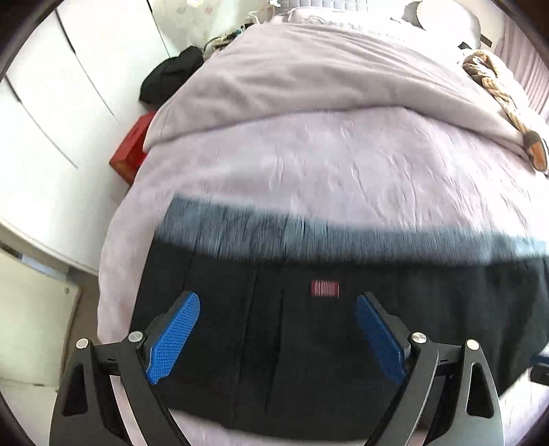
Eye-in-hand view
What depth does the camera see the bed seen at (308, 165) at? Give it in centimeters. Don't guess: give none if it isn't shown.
It's roughly 16.8 centimetres from the lens.
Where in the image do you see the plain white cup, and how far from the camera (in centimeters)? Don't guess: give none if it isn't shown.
none
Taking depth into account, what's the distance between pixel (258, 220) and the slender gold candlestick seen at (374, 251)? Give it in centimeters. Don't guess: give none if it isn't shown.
none
